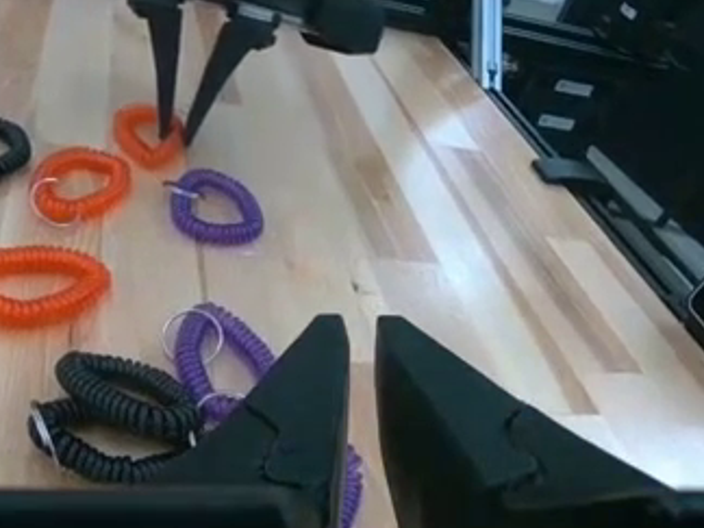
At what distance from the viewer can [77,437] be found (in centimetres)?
22.3

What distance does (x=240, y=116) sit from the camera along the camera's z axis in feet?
1.472

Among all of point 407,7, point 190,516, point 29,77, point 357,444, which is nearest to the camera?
point 190,516

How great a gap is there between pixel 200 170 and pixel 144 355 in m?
0.129

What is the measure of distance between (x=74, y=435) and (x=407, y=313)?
17.0 centimetres

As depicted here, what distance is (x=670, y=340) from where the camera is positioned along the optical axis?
0.398 metres

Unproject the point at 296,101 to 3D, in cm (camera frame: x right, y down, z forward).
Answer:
(-4.0, -11.5, 49.2)

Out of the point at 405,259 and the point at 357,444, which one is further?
the point at 405,259

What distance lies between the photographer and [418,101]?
558 millimetres

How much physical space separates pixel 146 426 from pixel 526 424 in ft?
0.603

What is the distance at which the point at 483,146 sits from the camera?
526 mm

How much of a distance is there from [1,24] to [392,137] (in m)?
0.276

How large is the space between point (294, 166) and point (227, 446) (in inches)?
14.27

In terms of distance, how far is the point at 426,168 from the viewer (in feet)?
1.539

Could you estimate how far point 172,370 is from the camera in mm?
269

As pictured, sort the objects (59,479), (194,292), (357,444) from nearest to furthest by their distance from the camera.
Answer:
(59,479)
(357,444)
(194,292)

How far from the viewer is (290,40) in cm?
57.9

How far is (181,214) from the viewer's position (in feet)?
1.106

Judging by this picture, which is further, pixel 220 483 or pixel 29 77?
pixel 29 77

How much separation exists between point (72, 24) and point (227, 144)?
0.552ft

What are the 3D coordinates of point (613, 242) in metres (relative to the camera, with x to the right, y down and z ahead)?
(0.168, -0.015, 0.468)

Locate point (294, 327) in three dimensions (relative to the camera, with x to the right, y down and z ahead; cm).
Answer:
(-2.6, 2.7, 31.1)
